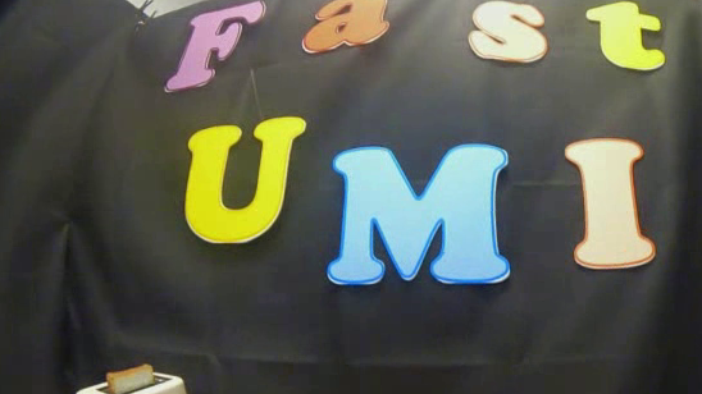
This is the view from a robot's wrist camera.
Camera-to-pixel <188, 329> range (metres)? 0.864
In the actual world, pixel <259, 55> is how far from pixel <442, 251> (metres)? 0.744
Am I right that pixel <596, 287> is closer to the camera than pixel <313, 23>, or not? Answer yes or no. Yes
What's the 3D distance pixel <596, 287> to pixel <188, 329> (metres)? 0.864
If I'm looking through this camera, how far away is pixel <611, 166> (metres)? 0.688
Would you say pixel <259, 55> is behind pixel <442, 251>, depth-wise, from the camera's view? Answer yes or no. Yes
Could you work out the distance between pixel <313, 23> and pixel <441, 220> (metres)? 0.688
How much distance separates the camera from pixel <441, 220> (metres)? 0.761
